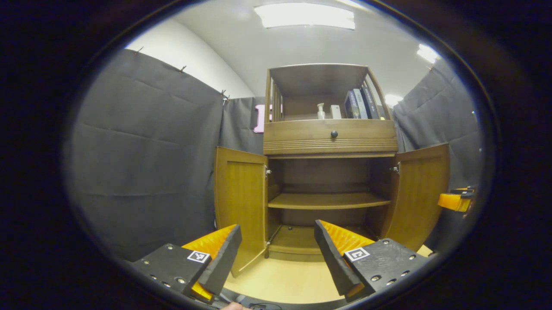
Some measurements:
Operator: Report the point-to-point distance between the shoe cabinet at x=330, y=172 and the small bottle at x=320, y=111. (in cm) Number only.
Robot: 43.9
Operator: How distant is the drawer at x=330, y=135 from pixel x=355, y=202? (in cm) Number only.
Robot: 35.1
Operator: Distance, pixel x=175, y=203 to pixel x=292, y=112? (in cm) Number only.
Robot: 111.1
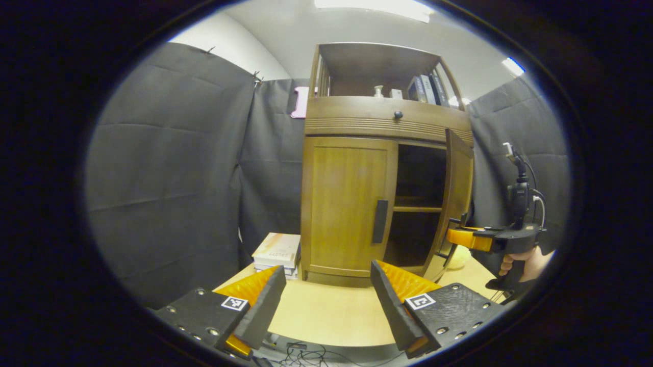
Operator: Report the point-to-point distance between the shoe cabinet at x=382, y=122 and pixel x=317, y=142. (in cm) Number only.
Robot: 21.9
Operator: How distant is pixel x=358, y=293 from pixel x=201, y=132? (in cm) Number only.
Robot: 119.3
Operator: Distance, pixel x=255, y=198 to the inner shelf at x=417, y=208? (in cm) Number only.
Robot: 98.7
